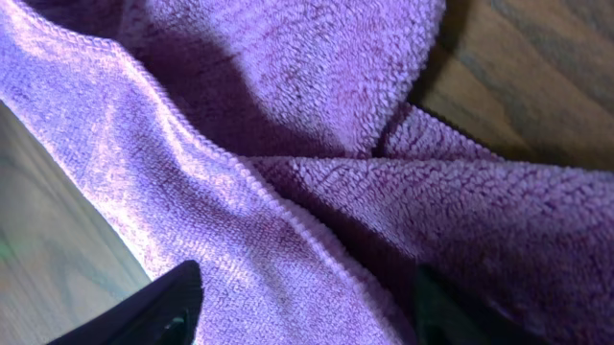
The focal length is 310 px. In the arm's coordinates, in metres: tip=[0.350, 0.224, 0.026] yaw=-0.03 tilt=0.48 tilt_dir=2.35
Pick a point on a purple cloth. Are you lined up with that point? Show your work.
Purple cloth: at (221, 118)
Where the gripper would land: (322, 262)
Error right in the picture ≈ -0.049 m
Error up in the picture ≈ 0.053 m
Picture right, in the arm's axes = (cos(yaw), sin(yaw)) = (cos(-0.03), sin(-0.03)) = (1.000, -0.030)
Picture up, in the arm's axes = (-sin(yaw), cos(yaw)) = (0.030, 1.000)
Move = error right × picture right + error up × picture up = -0.049 × (1.000, -0.030) + 0.053 × (0.030, 1.000) = (-0.047, 0.054) m
New position = tip + move = (0.350, 0.224) + (-0.047, 0.054) = (0.303, 0.278) m
Length of the move = √((-0.047)² + 0.054²) = 0.072 m
Lined up (within 0.02 m)? 0.072 ≥ 0.02, so no
